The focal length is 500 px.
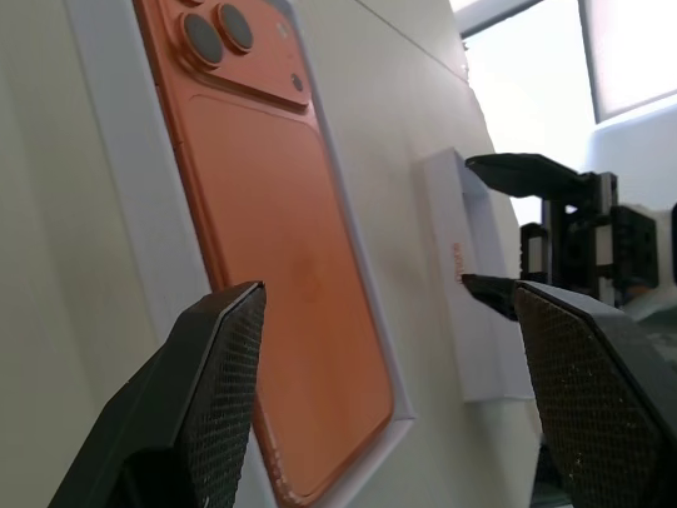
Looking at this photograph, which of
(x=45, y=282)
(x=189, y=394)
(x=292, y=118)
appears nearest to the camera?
(x=189, y=394)

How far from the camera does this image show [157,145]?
0.124m

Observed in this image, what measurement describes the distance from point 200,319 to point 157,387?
0.014 m

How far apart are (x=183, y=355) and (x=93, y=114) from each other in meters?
0.095

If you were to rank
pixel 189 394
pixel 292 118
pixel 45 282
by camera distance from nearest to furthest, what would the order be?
pixel 189 394, pixel 45 282, pixel 292 118

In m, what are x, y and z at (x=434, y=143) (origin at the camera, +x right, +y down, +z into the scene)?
(0.086, -0.098, 0.437)

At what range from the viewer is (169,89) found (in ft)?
0.414

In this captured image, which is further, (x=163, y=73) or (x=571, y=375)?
(x=163, y=73)

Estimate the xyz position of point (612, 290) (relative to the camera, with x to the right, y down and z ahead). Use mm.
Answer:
(133, 18, 237)

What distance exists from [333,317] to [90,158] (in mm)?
89

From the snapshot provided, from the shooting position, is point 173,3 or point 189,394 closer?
point 189,394

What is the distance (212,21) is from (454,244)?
0.266m

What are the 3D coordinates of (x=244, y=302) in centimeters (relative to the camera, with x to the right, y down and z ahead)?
(-1.7, 0.9, 9.0)

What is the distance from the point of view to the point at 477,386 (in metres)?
0.342

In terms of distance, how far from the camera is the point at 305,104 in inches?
7.46

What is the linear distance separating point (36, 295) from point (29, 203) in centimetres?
2.2

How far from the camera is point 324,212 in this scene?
187 millimetres

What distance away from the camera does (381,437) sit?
0.185 meters

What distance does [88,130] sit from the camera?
0.132m

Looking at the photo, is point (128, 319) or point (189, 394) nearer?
point (189, 394)

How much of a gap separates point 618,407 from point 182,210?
0.100m

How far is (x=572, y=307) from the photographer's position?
0.263 feet

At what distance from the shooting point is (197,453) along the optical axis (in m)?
0.063
